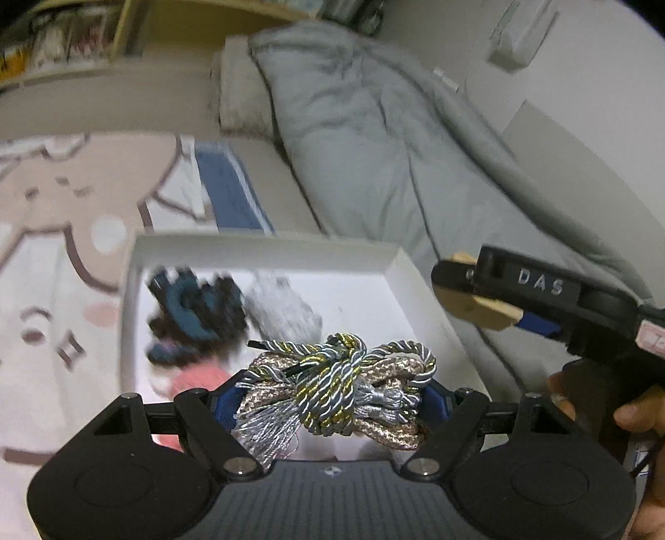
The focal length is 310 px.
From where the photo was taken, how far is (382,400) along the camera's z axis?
122 millimetres

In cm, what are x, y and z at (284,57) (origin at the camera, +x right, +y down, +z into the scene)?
(-11.0, -54.4, 51.9)

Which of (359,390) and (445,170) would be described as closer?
(359,390)

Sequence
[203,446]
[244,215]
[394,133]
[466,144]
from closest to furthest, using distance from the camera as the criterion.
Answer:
[203,446]
[244,215]
[394,133]
[466,144]

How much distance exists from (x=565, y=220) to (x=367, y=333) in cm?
49.1

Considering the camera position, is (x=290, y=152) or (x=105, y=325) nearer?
(x=105, y=325)

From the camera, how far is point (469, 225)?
370mm

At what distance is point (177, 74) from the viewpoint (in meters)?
0.666

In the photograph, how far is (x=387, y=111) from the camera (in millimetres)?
541

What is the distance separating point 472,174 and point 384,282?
314 millimetres

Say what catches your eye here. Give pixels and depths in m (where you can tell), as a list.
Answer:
- cartoon-print blanket (62, 233)
- wooden block (478, 305)
- white tray (129, 291): 0.209 m

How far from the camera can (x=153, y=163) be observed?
35.9 centimetres

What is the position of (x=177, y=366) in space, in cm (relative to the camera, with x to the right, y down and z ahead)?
(-11.4, 4.5, 20.4)

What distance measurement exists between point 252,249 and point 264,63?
550 mm

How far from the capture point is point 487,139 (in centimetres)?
55.2

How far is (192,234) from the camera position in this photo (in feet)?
0.852

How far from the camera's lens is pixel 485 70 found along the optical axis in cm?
69.7

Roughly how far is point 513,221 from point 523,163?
45.6cm
